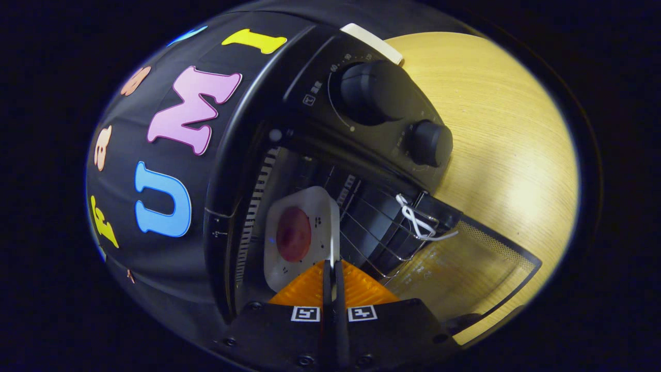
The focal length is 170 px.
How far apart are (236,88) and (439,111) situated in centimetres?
63.6

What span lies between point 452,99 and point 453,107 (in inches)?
0.73

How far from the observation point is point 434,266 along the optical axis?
15.0cm

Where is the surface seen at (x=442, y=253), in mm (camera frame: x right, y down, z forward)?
(118, 77, 147)

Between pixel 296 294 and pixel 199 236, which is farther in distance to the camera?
pixel 199 236

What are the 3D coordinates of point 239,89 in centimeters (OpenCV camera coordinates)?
(-34.6, -43.2, 42.6)

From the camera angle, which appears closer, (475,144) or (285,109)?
(285,109)

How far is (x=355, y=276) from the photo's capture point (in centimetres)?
11.0

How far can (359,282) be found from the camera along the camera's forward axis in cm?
10.0

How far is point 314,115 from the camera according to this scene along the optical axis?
6.6 cm

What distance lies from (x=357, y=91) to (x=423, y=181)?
11.1 centimetres

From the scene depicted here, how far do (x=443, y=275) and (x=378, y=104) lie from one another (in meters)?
0.194

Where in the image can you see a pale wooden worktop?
[506, 135]

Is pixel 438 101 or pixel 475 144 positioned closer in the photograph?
pixel 475 144

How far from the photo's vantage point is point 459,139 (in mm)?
156

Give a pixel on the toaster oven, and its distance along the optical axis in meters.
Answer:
(371, 118), 0.075 meters

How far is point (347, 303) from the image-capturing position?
0.249 feet

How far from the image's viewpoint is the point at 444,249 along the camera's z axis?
0.147m

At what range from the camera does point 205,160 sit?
470 millimetres
